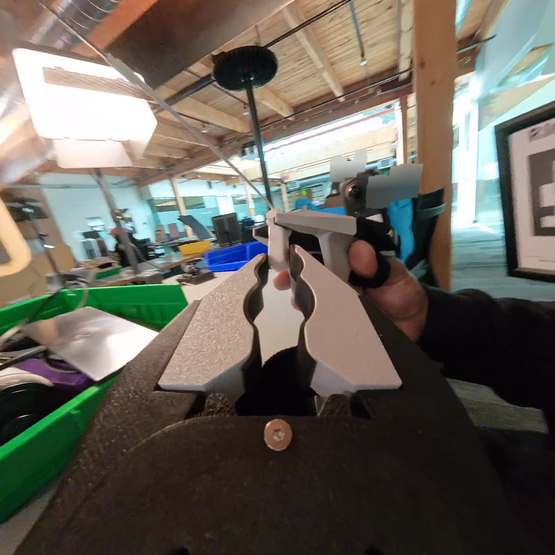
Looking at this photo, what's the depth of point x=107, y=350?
around 244mm
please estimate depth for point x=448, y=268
around 1446mm
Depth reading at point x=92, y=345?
around 253mm
